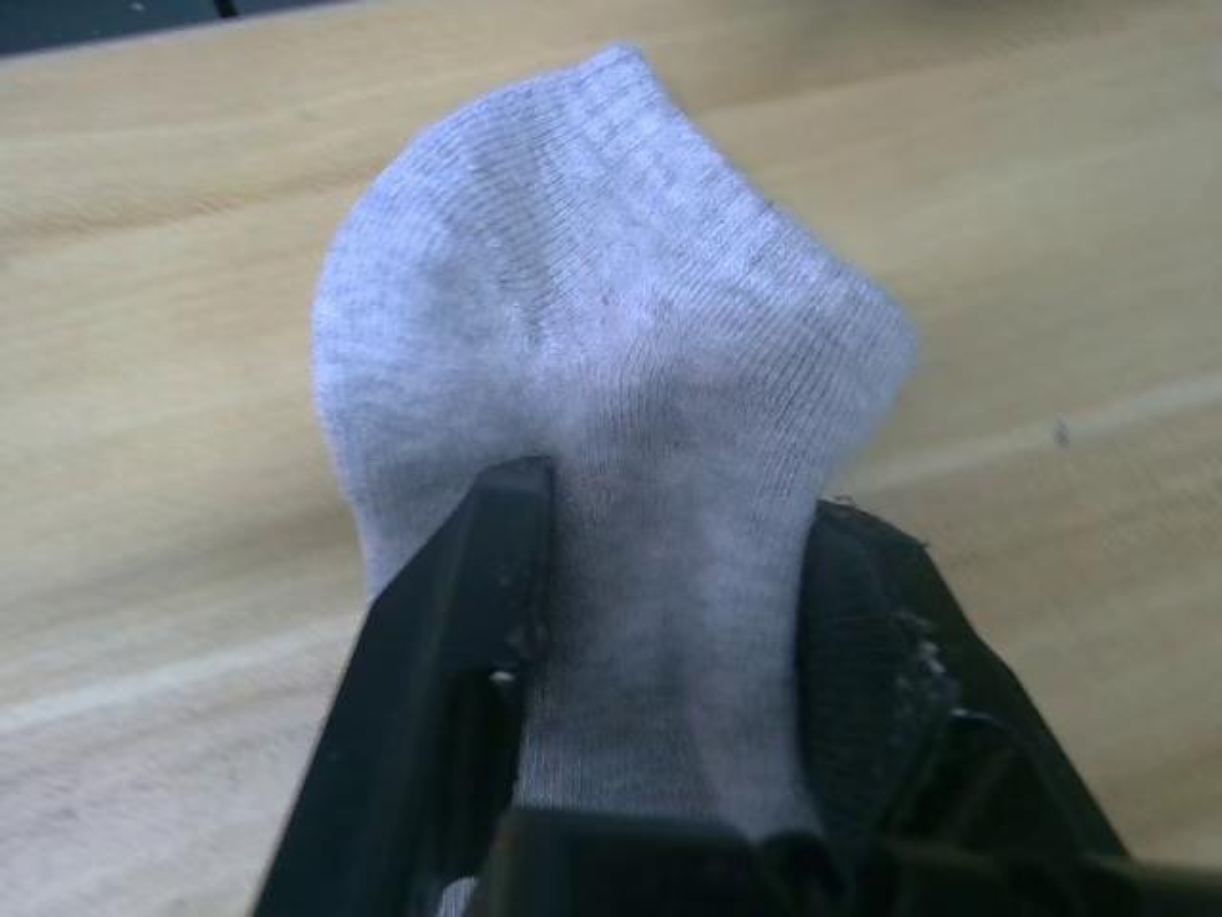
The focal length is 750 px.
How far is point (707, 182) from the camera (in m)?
0.103
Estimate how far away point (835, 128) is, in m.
0.127
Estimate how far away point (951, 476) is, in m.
0.111
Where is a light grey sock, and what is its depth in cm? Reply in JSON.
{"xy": [562, 281], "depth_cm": 10.4}
